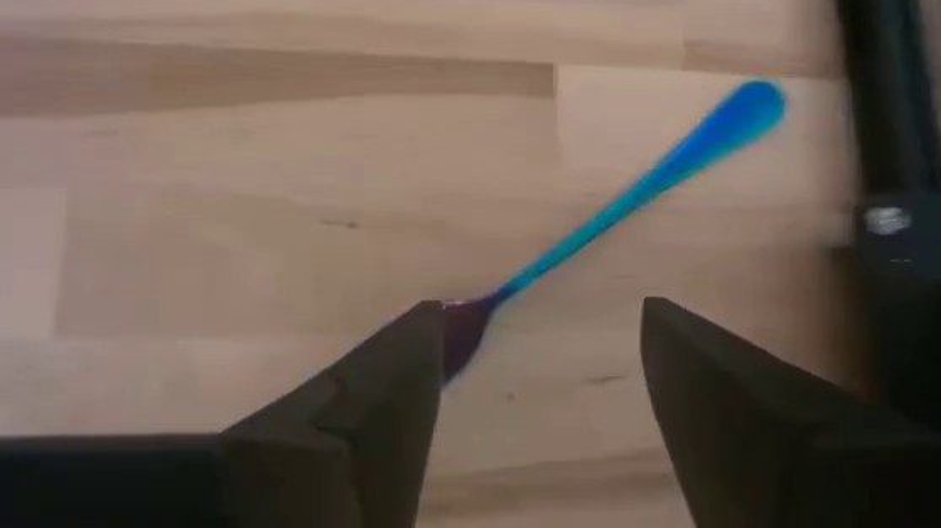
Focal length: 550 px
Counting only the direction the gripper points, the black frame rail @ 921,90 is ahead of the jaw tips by 0.13 m.
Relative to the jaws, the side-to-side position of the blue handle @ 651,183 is 0.05 m right.
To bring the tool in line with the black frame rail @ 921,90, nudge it right.
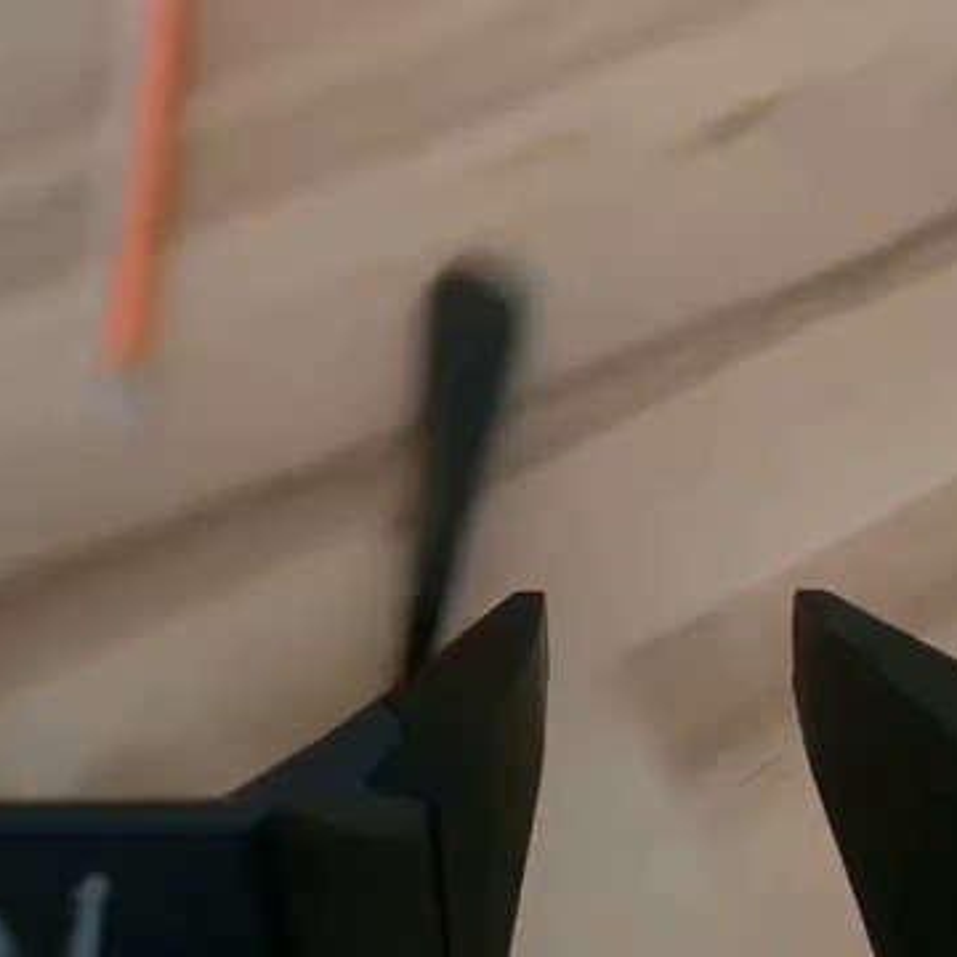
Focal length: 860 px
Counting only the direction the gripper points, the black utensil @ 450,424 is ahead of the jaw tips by 0.07 m.
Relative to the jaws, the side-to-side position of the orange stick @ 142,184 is 0.10 m left.
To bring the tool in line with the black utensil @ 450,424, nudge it left.
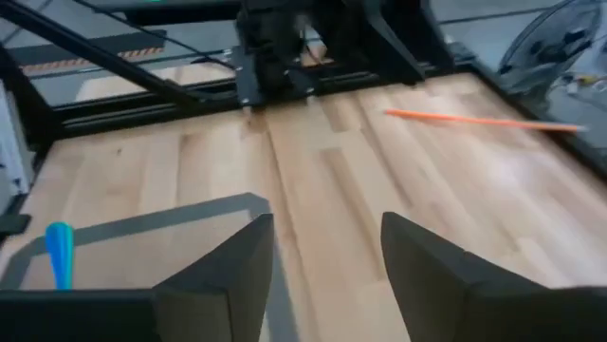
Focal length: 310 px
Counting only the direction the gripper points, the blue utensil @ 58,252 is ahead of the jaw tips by 0.10 m.
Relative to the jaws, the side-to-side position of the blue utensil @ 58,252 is 0.20 m left.
